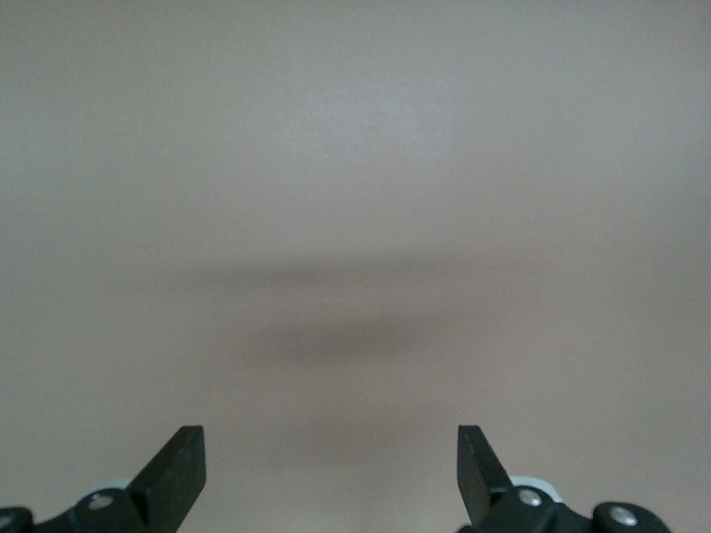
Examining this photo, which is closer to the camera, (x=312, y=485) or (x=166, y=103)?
(x=166, y=103)

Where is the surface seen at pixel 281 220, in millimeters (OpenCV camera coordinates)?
(-92, -61, 514)

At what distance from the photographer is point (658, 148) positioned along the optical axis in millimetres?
502

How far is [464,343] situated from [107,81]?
1.705 feet

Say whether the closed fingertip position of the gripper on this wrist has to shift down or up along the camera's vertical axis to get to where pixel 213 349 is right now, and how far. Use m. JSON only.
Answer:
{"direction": "down", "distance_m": 0.037}

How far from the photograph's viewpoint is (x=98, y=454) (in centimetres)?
57.2

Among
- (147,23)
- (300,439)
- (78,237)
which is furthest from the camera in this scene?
(300,439)

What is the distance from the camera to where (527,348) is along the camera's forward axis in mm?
555

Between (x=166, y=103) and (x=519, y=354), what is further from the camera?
(x=519, y=354)

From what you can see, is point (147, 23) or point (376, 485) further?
point (376, 485)

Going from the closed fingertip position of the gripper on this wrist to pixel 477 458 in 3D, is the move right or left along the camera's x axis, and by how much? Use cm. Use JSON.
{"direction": "right", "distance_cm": 4.5}

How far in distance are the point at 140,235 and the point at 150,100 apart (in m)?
0.155

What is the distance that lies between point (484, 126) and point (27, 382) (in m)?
0.651

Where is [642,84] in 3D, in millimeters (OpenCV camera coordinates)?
(323, -212, 486)

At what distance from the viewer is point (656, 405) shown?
57.5 cm

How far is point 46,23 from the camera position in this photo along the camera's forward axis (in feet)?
1.499

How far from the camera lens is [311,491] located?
0.596 meters

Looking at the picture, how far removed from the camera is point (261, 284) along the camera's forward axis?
1.742ft

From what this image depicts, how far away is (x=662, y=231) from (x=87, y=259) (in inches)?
27.64

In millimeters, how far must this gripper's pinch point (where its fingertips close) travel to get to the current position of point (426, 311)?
391

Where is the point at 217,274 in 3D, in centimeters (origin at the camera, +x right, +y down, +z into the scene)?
(-17.3, 0.4, 52.6)

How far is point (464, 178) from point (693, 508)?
580mm

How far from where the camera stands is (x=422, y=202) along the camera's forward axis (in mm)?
513

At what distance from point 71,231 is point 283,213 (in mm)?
253

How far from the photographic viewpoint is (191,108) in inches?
18.90

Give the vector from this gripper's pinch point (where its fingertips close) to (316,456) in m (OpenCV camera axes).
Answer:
(-0.048, 0.191, 0.420)

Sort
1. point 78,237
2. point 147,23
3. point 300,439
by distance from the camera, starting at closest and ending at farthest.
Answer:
point 147,23, point 78,237, point 300,439
